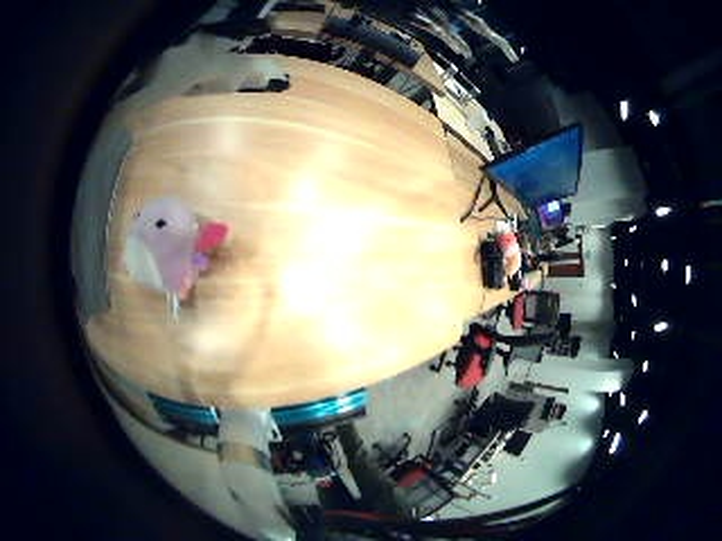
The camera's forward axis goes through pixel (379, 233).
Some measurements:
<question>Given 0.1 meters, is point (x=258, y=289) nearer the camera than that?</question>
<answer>no</answer>
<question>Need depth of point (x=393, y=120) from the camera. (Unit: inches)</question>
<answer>14.6 inches</answer>
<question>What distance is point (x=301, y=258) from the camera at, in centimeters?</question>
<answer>23.8 centimeters</answer>
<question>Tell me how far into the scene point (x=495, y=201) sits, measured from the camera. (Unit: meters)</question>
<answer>0.739 meters</answer>
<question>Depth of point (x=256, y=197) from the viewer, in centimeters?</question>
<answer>20.9 centimeters</answer>
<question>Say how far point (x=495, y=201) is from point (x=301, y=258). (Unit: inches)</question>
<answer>36.0 inches</answer>
